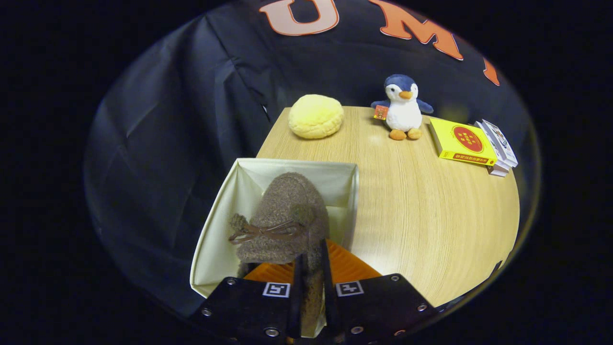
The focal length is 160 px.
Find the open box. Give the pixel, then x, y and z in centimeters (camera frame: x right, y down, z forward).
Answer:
(215, 210), at (-15.0, 5.7, 20.9)

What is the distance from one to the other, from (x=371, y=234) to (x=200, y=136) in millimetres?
751

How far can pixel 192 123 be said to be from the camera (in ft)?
1.57

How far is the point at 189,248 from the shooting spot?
18.00 inches

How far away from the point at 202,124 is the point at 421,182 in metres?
0.86

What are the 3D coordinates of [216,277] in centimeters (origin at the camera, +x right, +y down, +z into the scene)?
(-15.7, 18.7, 17.4)

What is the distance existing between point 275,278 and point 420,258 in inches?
12.94

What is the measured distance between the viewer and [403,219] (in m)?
0.30

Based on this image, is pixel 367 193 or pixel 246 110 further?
pixel 246 110

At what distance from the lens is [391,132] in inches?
16.86

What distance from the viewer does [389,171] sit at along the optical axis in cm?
37.6

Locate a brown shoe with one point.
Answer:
(287,215)

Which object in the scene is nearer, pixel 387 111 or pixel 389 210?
pixel 389 210

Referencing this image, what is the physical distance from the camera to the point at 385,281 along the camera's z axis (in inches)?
2.52

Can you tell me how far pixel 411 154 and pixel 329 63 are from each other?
0.52 meters

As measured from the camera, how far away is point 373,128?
472 mm

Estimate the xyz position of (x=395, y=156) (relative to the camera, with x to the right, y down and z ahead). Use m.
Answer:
(0.239, -0.072, 0.398)

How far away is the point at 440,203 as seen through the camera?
29.6 centimetres

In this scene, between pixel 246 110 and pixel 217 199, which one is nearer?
pixel 217 199

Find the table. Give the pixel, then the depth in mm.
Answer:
(421, 210), 300 mm
